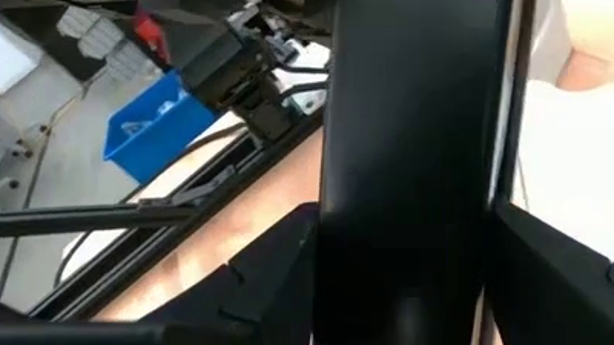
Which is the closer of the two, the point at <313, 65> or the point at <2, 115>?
point at <313, 65>
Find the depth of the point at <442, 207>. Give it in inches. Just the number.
3.3
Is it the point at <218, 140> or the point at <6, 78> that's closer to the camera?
point at <218, 140>
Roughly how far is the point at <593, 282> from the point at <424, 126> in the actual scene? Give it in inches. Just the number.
1.3
